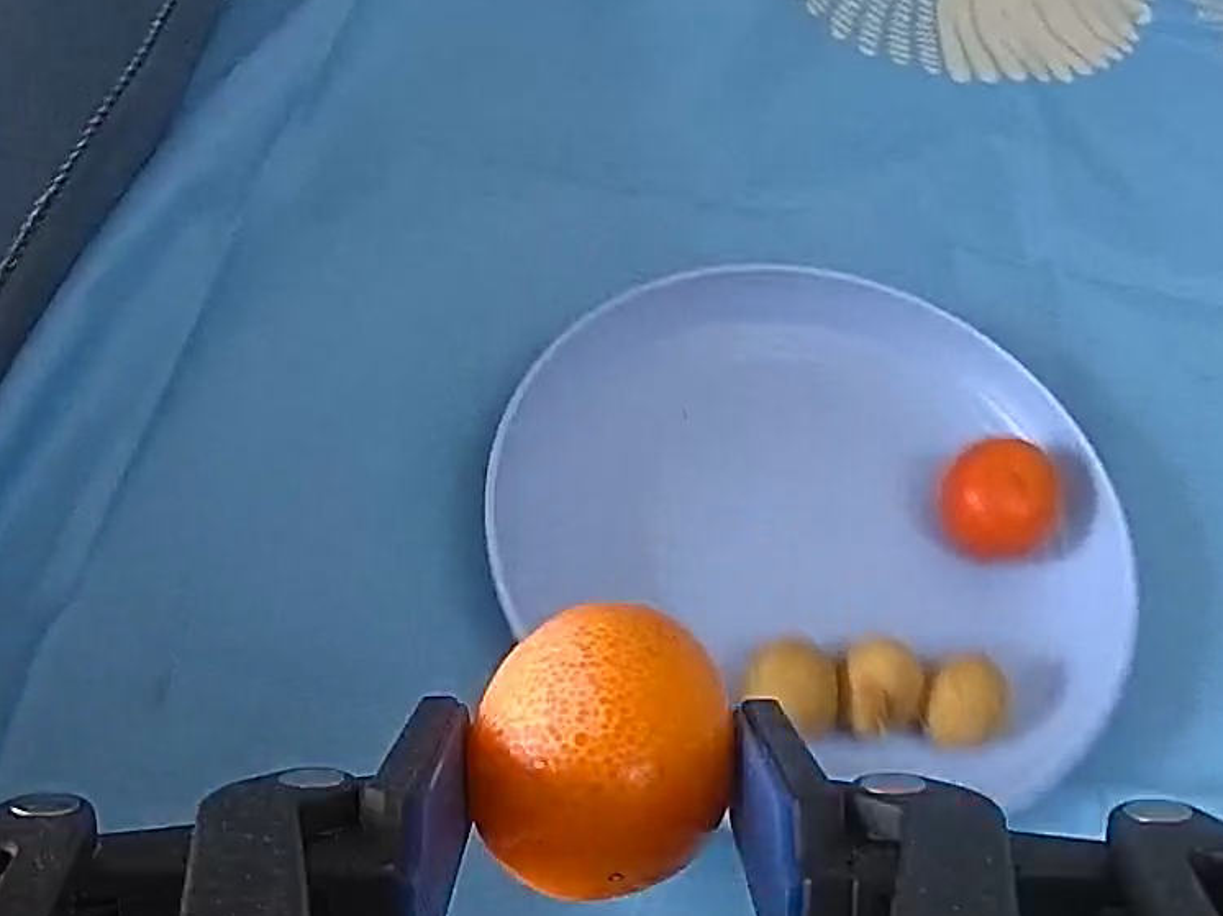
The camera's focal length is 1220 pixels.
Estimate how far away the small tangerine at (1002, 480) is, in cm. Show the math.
Real size ≈ 3.9 cm
Endpoints: (1002, 436), (1002, 562)
Size in pixels = 562 - 436 = 126 px
Depth = focal length * real size / size in pixels = 1220 * 3.9 / 126 = 37.8 cm
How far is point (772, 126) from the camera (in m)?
0.474
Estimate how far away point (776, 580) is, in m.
0.355
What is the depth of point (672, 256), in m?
0.430
